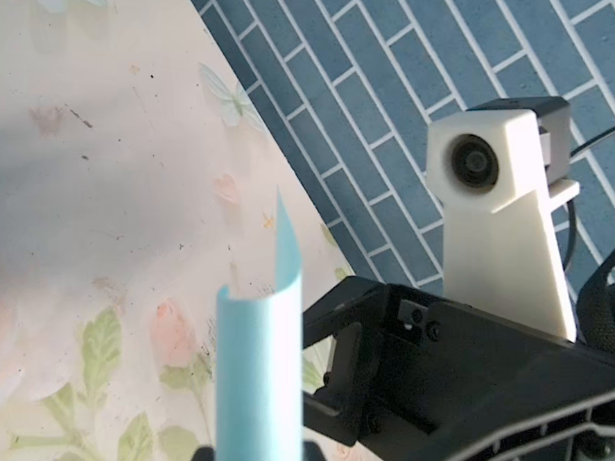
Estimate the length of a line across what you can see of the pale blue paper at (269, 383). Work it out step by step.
Real span ≈ 1.4 cm
Endpoints: (215, 383), (300, 383)
Span in pixels = 300 - 215 = 85 px
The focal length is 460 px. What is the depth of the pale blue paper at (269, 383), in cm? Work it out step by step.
Distance = focal length × real span / span in pixels = 460 × 1.4 / 85 = 7.6 cm
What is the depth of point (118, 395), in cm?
30.3
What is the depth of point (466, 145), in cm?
16.0
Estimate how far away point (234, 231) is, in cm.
46.5
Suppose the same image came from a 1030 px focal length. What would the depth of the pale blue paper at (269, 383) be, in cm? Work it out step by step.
Distance = focal length × real span / span in pixels = 1030 × 1.4 / 85 = 17.0 cm
